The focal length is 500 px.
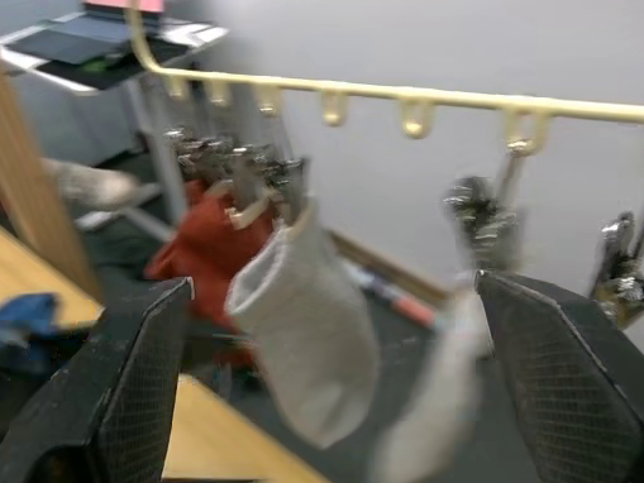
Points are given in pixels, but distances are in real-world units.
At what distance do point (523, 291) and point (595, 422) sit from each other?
0.090 feet

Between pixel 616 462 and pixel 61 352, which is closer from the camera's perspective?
pixel 616 462

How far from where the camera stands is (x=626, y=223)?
0.182 meters

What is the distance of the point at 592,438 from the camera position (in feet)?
0.229

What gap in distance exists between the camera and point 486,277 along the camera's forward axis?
107 millimetres

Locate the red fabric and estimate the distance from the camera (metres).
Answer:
(210, 247), 0.275 metres

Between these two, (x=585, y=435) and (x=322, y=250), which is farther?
(x=322, y=250)

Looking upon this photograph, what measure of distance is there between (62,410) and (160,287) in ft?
0.115

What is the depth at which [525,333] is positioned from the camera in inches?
3.50

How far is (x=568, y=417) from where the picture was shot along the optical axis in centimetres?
7.5

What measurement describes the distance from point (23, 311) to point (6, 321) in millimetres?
16

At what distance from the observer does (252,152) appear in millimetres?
257

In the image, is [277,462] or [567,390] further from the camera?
[277,462]

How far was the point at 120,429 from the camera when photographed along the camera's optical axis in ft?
0.212

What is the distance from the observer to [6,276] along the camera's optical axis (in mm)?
478

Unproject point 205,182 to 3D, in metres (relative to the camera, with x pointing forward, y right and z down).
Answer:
(0.276, -0.066, -0.033)

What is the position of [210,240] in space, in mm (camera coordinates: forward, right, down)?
(273, -63, 0)
